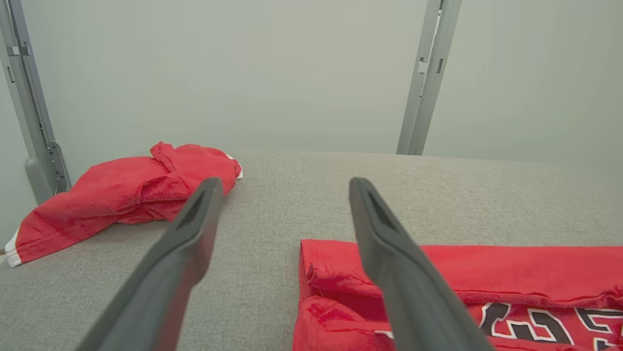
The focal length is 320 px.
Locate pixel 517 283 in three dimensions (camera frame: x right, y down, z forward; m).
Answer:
(0.171, 0.090, 0.287)

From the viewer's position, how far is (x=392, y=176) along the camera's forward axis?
49.4 cm

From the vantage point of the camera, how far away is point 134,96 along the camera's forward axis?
0.80m

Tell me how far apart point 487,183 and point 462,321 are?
0.49m

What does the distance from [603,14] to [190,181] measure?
3.316ft

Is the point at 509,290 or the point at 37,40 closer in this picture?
the point at 509,290

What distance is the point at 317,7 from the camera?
2.435ft

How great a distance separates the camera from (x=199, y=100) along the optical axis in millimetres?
817

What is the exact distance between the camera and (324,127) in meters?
0.88

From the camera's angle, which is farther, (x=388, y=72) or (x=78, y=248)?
(x=388, y=72)

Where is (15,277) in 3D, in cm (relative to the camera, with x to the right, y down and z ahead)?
(-28.8, 10.0, 27.3)

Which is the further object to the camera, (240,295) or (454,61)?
(454,61)

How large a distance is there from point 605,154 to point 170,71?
121.7 cm

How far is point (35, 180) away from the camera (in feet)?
2.34

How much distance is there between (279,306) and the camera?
0.27 m

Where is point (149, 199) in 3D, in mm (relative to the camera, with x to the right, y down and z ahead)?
(-163, 25, 307)

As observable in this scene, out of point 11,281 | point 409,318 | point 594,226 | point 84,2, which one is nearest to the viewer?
point 409,318

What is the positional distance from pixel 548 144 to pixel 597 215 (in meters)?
0.59

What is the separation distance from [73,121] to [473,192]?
37.95 inches

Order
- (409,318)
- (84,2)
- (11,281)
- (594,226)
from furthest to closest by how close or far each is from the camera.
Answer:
1. (84,2)
2. (594,226)
3. (11,281)
4. (409,318)

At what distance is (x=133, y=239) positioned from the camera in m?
0.32

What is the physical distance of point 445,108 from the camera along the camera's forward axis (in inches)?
34.67

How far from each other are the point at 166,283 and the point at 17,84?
0.95 metres
